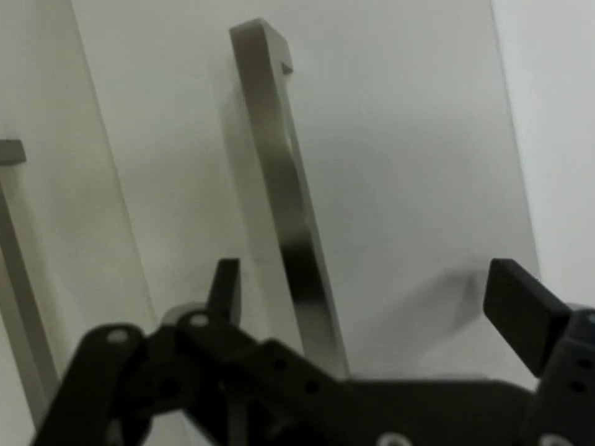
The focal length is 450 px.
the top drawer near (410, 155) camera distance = 18.6 centimetres
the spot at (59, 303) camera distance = 25.8 centimetres
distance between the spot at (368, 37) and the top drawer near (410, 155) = 5.0 centimetres
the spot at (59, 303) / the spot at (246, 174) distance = 15.5 centimetres
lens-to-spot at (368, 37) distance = 18.1 centimetres
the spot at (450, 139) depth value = 18.4 centimetres
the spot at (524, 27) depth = 17.7 centimetres
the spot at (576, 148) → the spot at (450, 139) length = 4.7 centimetres
